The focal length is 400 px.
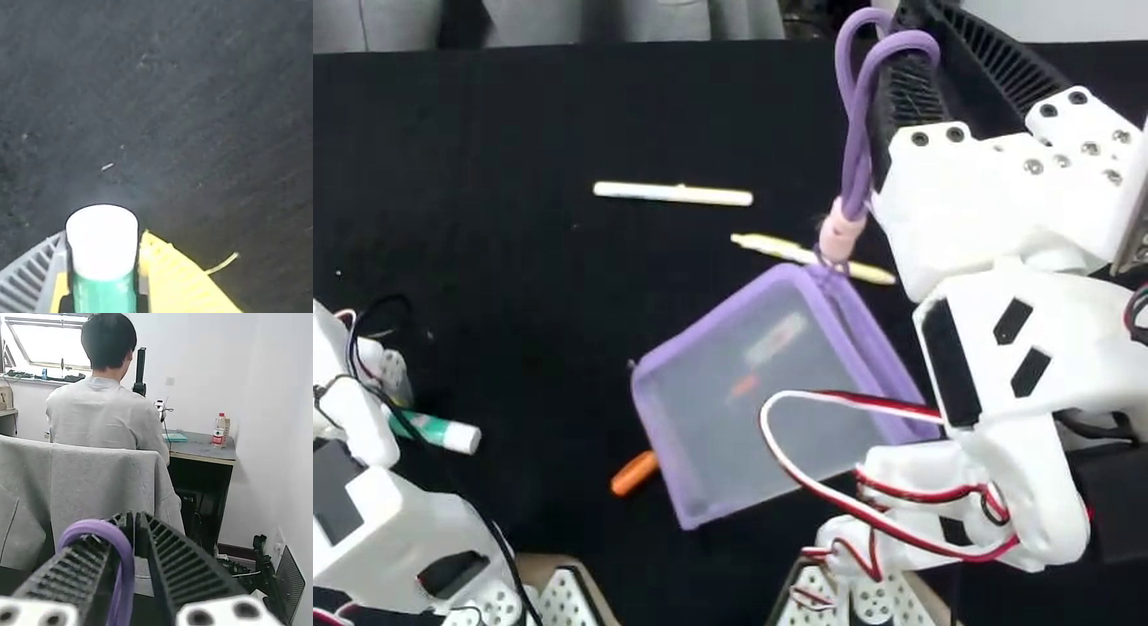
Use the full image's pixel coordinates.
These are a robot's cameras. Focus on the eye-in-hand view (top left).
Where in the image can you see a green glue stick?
(103,311)

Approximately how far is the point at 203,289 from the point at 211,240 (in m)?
0.034

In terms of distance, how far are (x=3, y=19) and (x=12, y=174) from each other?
4.5cm

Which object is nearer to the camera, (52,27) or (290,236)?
(52,27)

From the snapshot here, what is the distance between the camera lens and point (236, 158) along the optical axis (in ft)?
0.403

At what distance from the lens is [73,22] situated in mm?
101

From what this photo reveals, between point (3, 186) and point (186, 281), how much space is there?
0.204ft

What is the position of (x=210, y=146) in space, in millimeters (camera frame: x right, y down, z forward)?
(16, -3, 120)

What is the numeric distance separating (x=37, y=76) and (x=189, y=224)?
0.221ft

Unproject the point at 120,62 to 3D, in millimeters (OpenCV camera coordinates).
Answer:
(-10, -25, 107)

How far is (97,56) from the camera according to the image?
10.5 cm

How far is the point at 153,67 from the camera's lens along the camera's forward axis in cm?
10.8

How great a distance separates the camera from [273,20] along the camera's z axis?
4.16 inches

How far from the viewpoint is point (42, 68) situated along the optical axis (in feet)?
0.345

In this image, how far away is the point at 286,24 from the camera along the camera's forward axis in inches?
4.19

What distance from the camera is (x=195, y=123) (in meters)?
0.116
